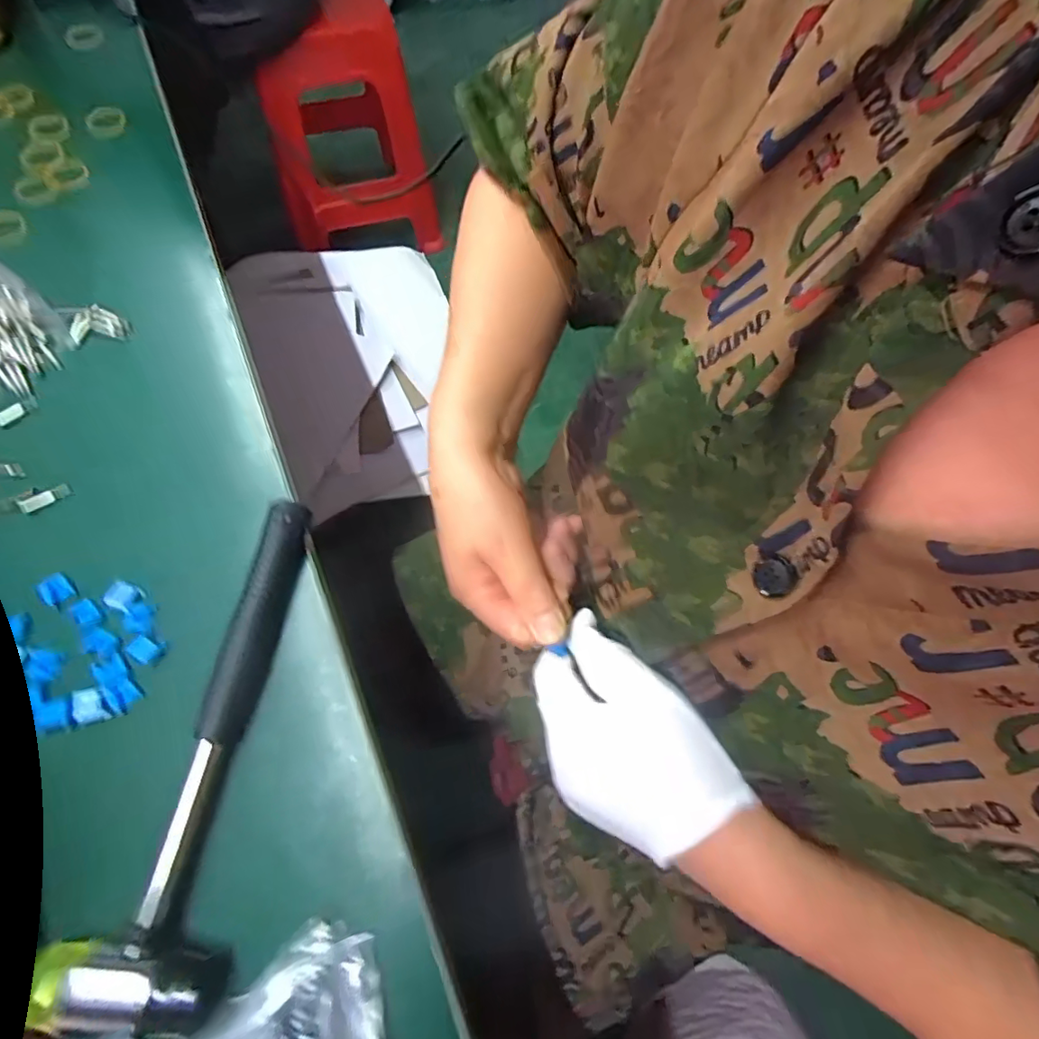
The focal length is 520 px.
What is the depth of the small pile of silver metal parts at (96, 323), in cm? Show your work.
Edge pixels: (69, 333), (129, 323)
Actual size ≈ 4.2 cm
Apparent size = √((129 - 69)² + (333 - 323)²) = 61 px
Depth = focal length · actual size / apparent size = 520 · 4.2 / 61 = 35.8 cm
